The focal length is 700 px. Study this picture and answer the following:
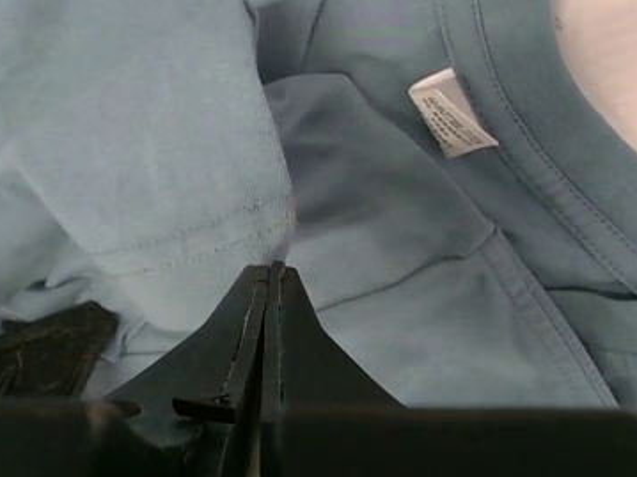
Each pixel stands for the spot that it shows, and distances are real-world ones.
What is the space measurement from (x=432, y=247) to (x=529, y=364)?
0.05m

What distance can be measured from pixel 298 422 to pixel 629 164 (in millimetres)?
193

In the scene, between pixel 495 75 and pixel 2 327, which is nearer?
pixel 495 75

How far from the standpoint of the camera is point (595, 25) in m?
0.19

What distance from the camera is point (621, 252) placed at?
8.27 inches

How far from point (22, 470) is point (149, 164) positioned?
14.2 centimetres

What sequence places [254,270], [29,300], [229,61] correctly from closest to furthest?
[254,270] → [229,61] → [29,300]

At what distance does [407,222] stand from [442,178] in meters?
0.02

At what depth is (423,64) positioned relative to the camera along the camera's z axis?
19.4cm

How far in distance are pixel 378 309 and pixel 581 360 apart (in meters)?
0.06

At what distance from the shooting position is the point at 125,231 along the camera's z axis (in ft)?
0.55

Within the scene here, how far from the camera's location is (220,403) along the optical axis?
3.09 inches

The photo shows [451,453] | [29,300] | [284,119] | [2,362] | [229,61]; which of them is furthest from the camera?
[29,300]

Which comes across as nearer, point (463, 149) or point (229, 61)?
point (229, 61)

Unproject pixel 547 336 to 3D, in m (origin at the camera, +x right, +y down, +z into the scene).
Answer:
(0.070, 0.030, 0.216)

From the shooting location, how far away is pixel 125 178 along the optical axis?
16.8 cm

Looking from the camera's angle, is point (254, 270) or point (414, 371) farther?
point (414, 371)

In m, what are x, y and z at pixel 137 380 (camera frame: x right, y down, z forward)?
(-0.023, 0.018, 0.088)

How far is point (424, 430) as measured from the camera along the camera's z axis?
0.03m

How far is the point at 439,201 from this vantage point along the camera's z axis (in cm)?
20.5

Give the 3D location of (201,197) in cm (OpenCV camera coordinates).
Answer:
(-2.8, -1.0, 16.4)

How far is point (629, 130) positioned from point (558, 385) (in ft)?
0.27

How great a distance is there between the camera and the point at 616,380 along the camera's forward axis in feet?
0.74
